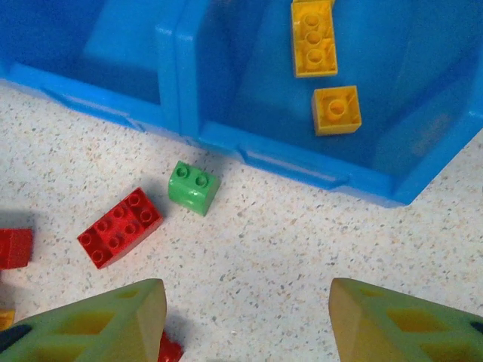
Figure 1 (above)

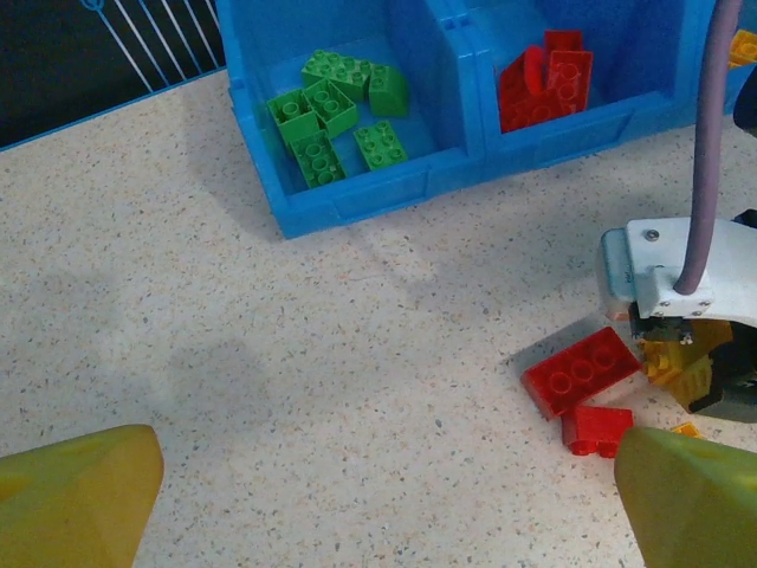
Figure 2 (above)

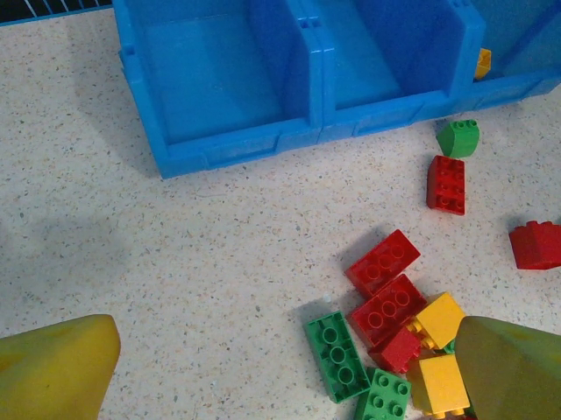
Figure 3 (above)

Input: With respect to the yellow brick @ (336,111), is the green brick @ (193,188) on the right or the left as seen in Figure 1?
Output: left
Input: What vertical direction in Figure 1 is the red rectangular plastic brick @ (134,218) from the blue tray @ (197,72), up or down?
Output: down
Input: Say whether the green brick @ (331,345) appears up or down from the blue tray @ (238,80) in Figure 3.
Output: down
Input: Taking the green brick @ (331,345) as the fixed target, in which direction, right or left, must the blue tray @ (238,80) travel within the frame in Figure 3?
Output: right
